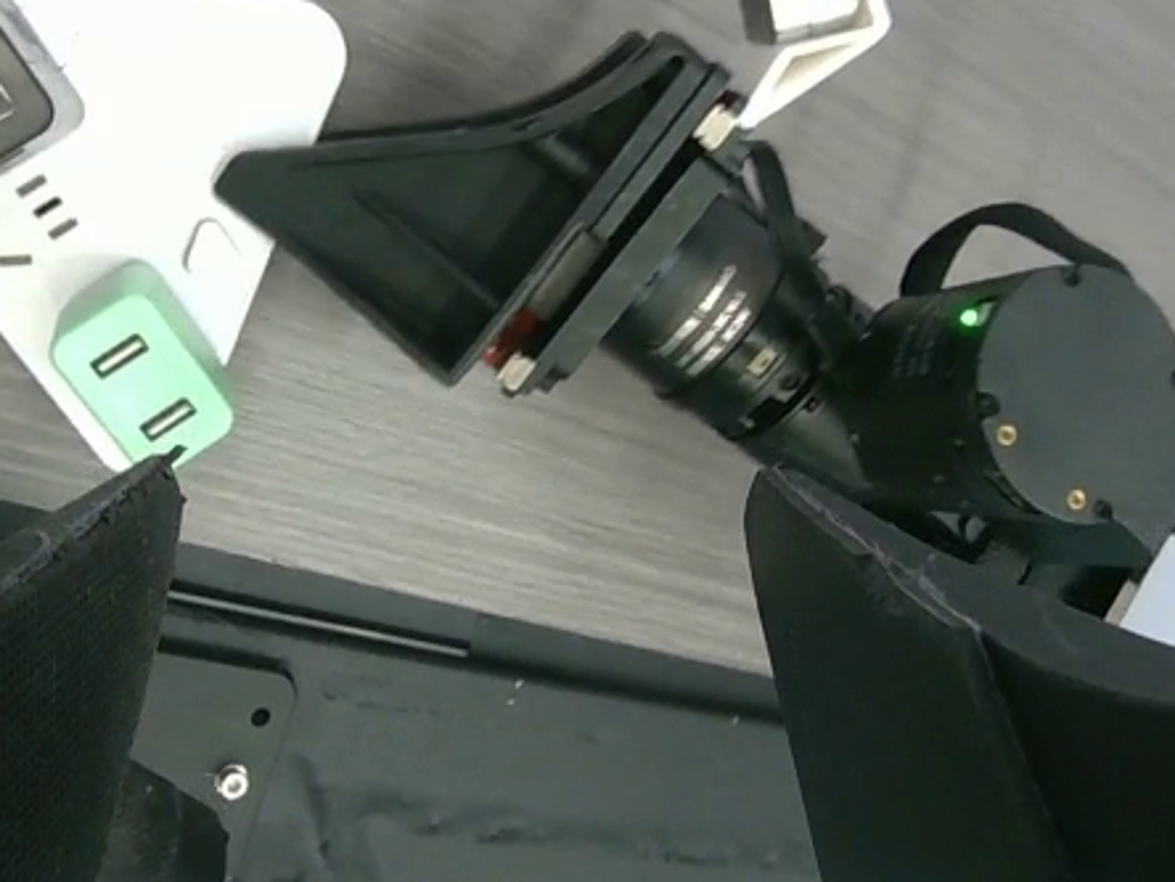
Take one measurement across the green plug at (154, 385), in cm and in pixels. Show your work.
Physical span ≈ 5.0 cm
Opposite edges: (85, 289), (200, 448)
Apparent span = √((200 - 85)² + (448 - 289)²) = 196 px
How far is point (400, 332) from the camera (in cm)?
26.7
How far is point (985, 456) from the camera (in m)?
0.217
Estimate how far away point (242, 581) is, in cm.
32.9
